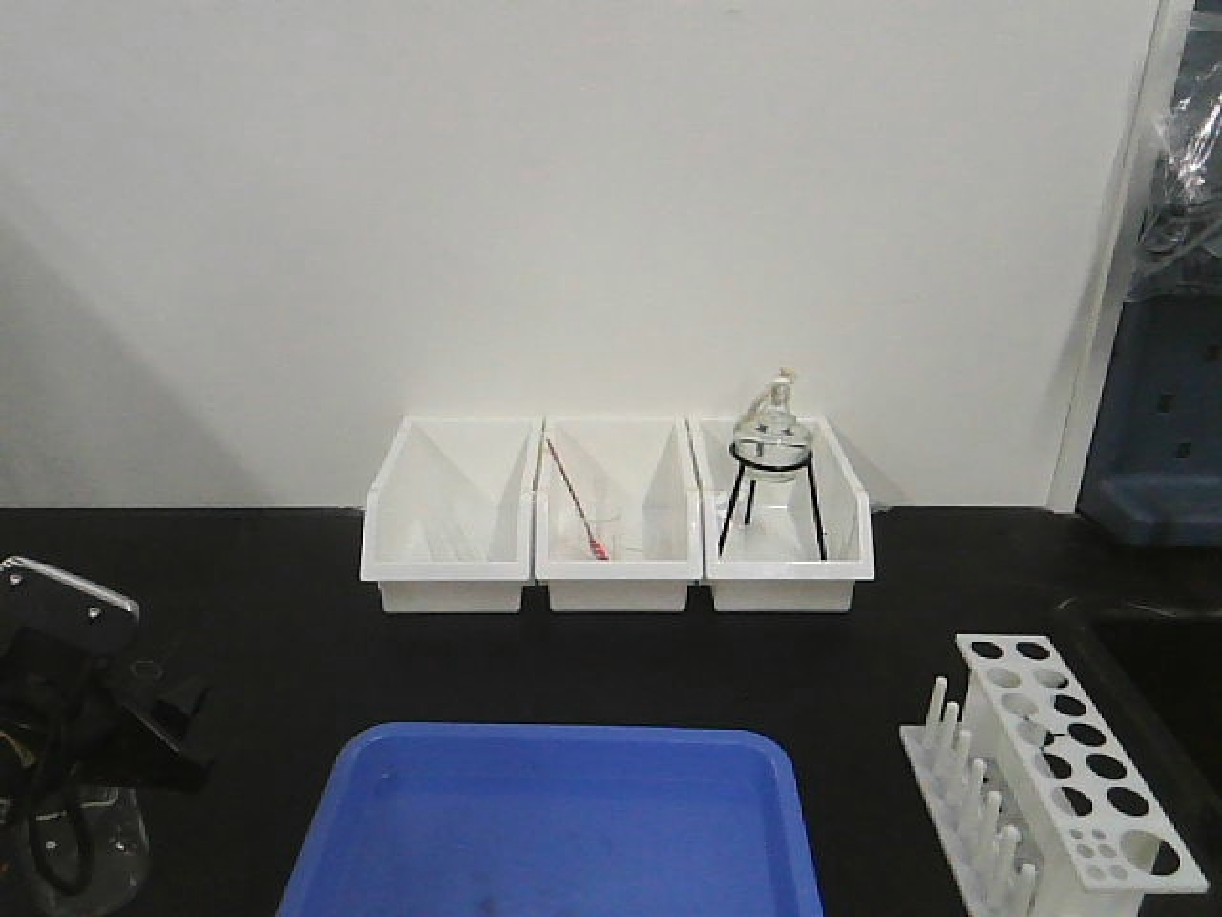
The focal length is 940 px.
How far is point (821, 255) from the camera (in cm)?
96.9
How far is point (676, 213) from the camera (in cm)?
95.1
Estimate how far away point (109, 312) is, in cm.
99.4
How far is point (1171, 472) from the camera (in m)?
1.036
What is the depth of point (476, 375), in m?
1.026
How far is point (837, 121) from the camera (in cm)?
91.8
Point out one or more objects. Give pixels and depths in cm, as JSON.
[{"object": "grey pegboard drying rack", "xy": [1167, 348], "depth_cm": 97.8}, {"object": "plastic bag of pegs", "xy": [1177, 243], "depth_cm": 87.6}, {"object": "small glass beaker in bin", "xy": [604, 535], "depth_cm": 98.9}, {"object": "glass alcohol lamp", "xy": [770, 438], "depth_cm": 93.9}]
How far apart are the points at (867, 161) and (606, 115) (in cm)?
26.4
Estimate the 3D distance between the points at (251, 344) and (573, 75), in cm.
44.2
